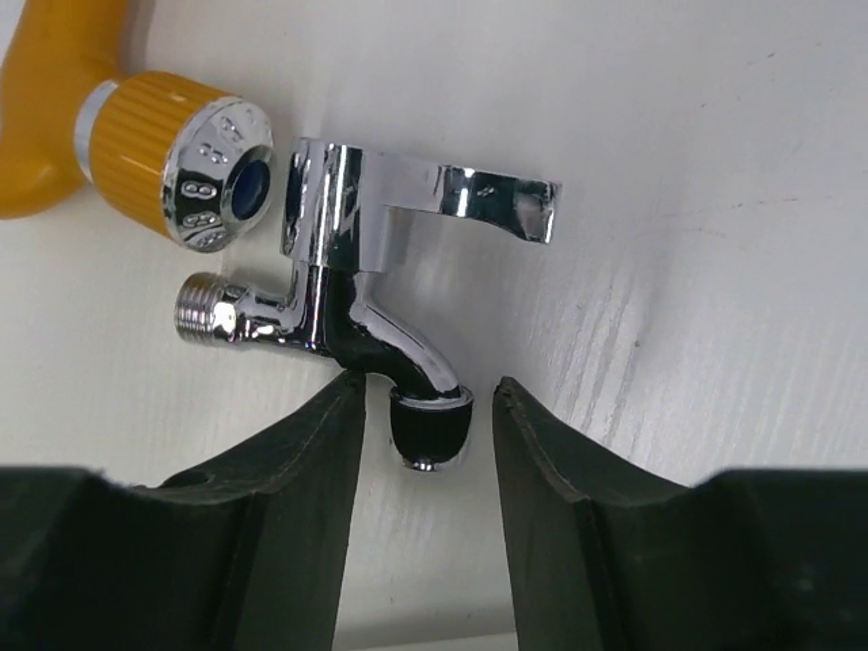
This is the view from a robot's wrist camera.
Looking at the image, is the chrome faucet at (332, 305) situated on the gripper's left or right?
Left
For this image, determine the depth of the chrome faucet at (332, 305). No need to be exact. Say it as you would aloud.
Thirteen centimetres
